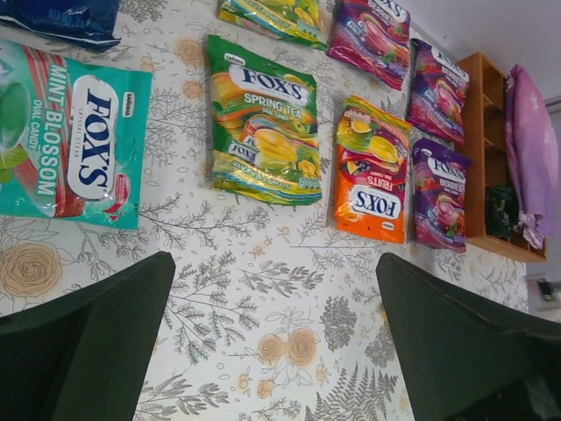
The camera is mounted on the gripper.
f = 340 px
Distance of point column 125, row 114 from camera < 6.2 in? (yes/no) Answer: no
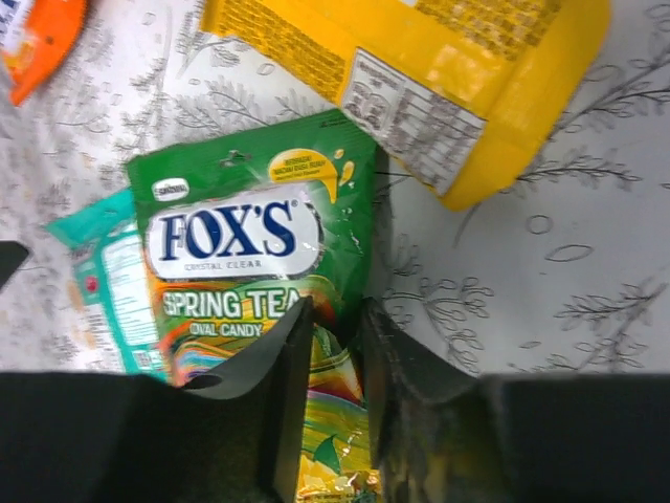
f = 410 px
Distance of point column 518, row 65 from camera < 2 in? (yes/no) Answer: no
